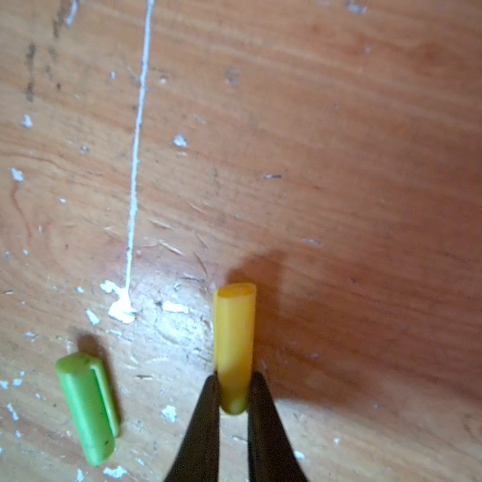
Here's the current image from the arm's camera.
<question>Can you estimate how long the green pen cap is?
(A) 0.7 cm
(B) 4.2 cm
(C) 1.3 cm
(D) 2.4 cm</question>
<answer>(B) 4.2 cm</answer>
